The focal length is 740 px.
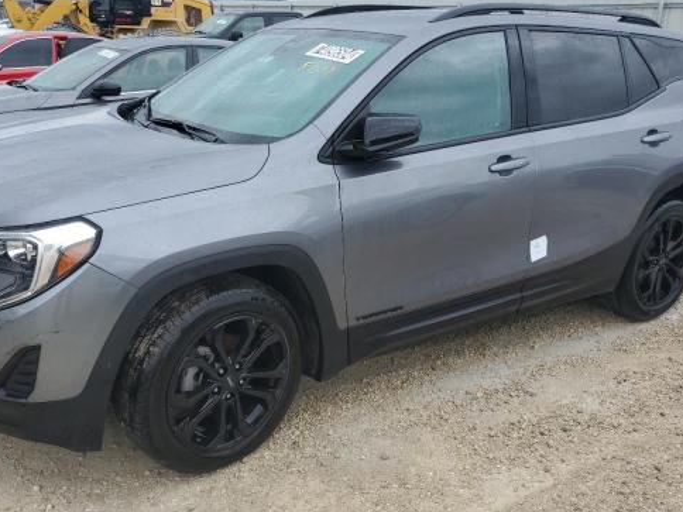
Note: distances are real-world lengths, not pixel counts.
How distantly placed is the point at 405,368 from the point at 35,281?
81.7 inches

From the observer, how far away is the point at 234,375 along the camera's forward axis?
2836 mm

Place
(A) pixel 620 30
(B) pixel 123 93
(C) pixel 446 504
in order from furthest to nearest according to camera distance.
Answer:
(B) pixel 123 93, (A) pixel 620 30, (C) pixel 446 504

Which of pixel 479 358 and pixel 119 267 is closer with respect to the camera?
pixel 119 267

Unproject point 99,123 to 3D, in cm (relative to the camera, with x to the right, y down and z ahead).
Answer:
(-114, -63, 345)

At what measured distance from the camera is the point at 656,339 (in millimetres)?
4357

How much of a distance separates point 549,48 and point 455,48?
646 mm

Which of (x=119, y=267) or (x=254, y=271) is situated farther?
(x=254, y=271)

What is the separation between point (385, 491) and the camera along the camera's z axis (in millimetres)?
2870

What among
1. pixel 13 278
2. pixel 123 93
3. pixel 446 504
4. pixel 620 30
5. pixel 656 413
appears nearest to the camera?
pixel 13 278

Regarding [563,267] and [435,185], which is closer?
[435,185]

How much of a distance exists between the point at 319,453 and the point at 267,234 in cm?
100

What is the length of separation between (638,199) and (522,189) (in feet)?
3.05

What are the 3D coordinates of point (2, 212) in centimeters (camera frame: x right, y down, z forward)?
(-114, -15, 244)

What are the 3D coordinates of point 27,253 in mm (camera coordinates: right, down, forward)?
(-1014, -9, 2355)

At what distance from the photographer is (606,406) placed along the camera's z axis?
141 inches

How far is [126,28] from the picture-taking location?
17923 millimetres

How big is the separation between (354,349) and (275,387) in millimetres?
378

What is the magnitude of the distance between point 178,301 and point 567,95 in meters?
2.30

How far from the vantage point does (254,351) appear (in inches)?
113

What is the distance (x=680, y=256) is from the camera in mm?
4580

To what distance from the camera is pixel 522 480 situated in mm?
2984

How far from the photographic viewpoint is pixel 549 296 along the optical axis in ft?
12.7
